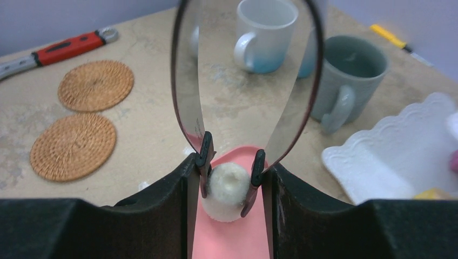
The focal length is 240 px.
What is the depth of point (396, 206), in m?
0.034
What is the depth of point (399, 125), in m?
0.325
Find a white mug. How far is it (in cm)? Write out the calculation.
Position in the image: (266, 16)
Opposite edges: (237, 33), (291, 38)
Size in pixels = sqrt((291 - 237)^2 + (38 - 33)^2) = 54 px
True size: about 8.0 cm
Depth = focal length * true size / size in pixels = 240 * 8.0 / 54 = 35.6 cm
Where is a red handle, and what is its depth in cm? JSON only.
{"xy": [75, 46], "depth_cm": 38.4}
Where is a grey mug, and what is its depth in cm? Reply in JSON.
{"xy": [355, 67], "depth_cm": 33.7}
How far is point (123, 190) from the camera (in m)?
0.270
